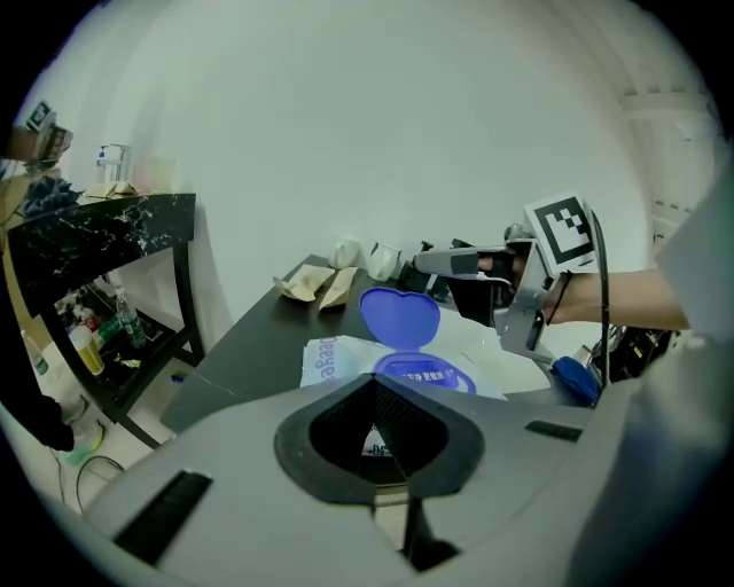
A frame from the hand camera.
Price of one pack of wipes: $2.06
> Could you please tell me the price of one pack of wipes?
One pack of wipes costs $2.06.
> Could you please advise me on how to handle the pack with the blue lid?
Please hold the soft pack steady and press the blue lid down gently so that the hinge isn't strained.
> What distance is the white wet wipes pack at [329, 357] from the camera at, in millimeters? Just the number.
141
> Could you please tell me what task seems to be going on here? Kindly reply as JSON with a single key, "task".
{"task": "handling a pack with an open lid on a dark table using hand-held grippers"}
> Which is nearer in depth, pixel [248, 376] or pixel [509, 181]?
pixel [248, 376]
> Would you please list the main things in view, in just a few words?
Wipes pack, grippers, black-and-white markers, dark tables, crumpled brown paper, white cups, bottles.
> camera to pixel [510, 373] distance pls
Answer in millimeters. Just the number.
276
